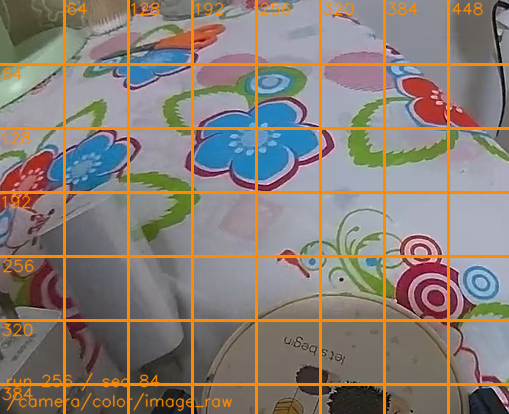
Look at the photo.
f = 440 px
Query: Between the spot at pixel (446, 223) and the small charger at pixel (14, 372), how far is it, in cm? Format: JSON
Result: {"result_cm": 17.8}
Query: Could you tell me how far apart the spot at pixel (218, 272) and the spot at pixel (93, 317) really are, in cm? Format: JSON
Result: {"result_cm": 6.6}
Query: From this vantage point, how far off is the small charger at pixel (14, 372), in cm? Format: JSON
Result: {"result_cm": 11.0}
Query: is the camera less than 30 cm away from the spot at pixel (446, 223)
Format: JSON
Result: {"result": true}
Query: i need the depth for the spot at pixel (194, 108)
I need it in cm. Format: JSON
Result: {"result_cm": 28.7}
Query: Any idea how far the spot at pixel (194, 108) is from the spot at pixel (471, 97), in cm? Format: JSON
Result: {"result_cm": 67.8}
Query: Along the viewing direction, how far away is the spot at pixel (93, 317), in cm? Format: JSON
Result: {"result_cm": 13.0}
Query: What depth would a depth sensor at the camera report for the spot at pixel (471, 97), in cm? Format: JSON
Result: {"result_cm": 76.2}
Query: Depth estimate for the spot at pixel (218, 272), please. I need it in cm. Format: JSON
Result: {"result_cm": 18.4}
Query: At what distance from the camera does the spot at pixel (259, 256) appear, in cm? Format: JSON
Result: {"result_cm": 18.6}
